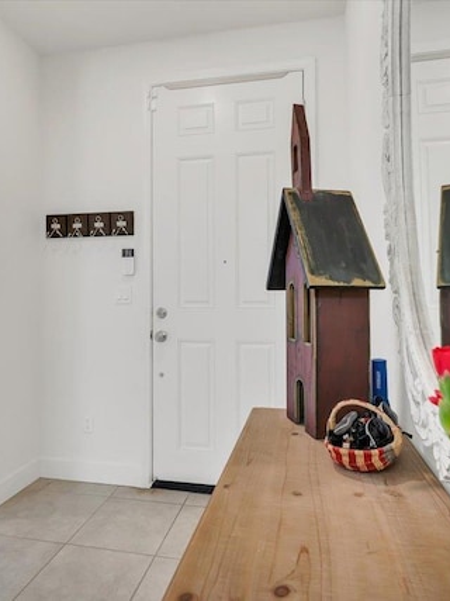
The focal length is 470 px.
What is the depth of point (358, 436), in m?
0.866
